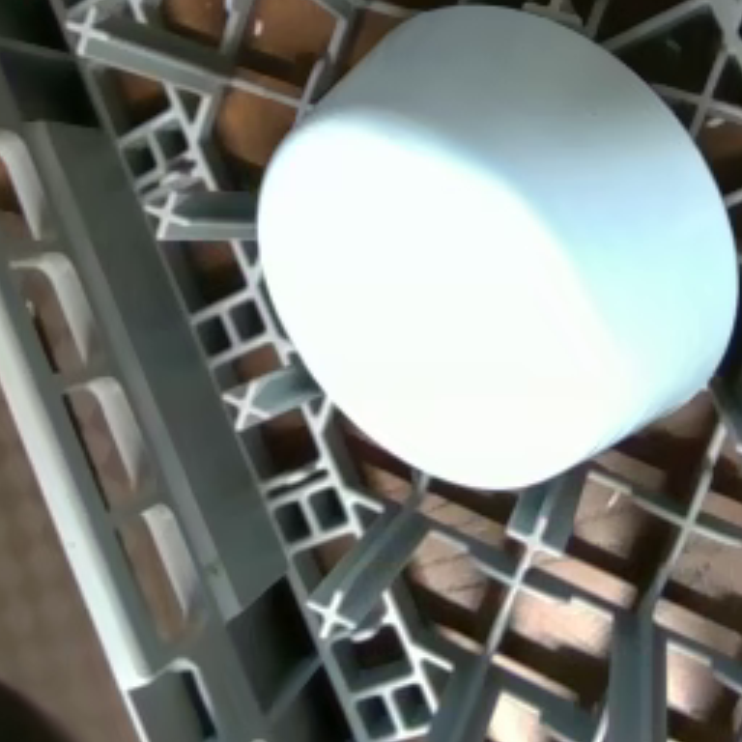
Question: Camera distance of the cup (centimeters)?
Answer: Approx. 18.7 centimetres.

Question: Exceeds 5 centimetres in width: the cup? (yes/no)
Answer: Yes.

